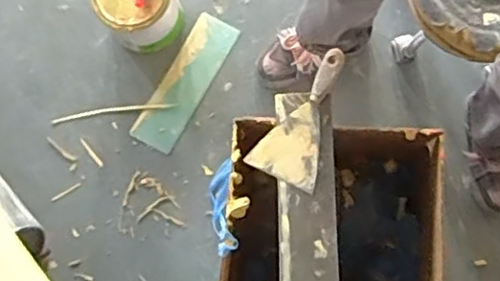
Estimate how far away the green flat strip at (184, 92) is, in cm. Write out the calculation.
Edge pixels: (222, 21), (147, 146)
True size across the line of sight ~ 31.8 cm
Size in pixels = sqrt((222 - 147)**2 + (146 - 21)**2) = 146 px
Focal length ~ 630 px
Distance = focal length * true size / size in pixels = 630 * 31.8 / 146 = 137.2 cm
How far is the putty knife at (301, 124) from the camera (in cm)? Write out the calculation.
Edge pixels: (341, 50), (275, 178)
True size across the line of sight ~ 22.4 cm
Size in pixels = sqrt((341 - 275)**2 + (178 - 50)**2) = 144 px
Distance = focal length * true size / size in pixels = 630 * 22.4 / 144 = 98.0 cm
